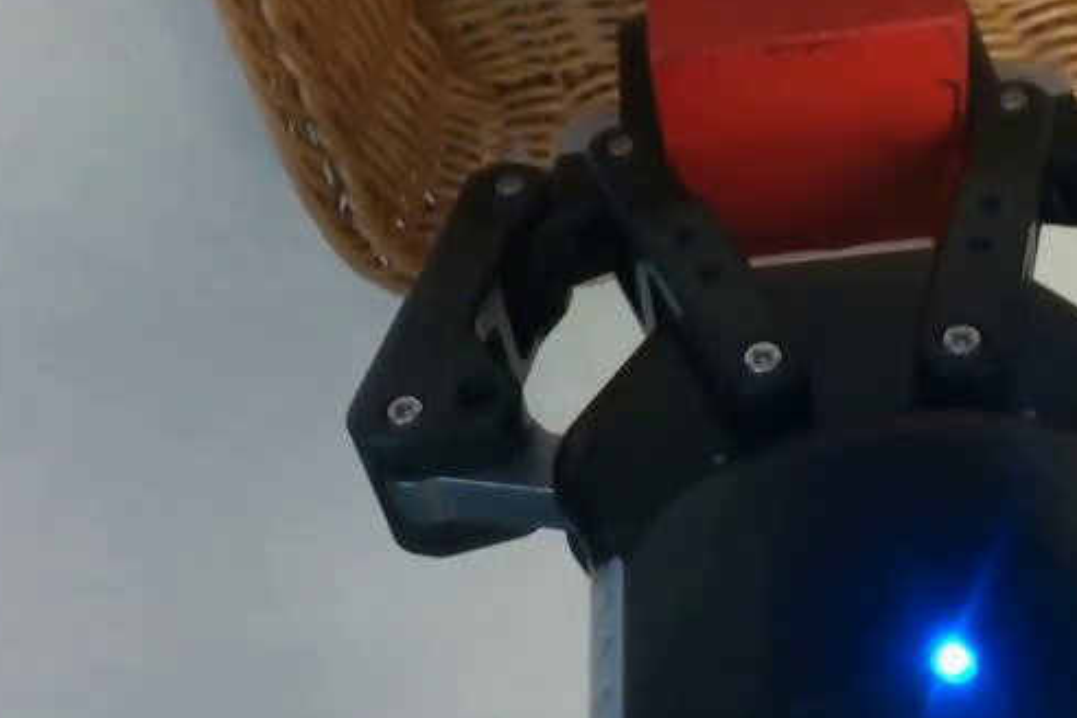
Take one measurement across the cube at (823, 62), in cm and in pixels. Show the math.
Actual size ~ 4.1 cm
Edges: (654, 85), (971, 43)
Size in pixels = sqrt((971 - 654)**2 + (85 - 43)**2) = 320 px
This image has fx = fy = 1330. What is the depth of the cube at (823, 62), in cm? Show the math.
Distance = focal length * actual size / size in pixels = 1330 * 4.1 / 320 = 17.0 cm
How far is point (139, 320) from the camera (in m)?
0.422
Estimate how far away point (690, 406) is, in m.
0.143
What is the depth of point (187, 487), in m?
0.474
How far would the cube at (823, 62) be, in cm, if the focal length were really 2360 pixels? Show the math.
Distance = focal length * actual size / size in pixels = 2360 * 4.1 / 320 = 30.2 cm
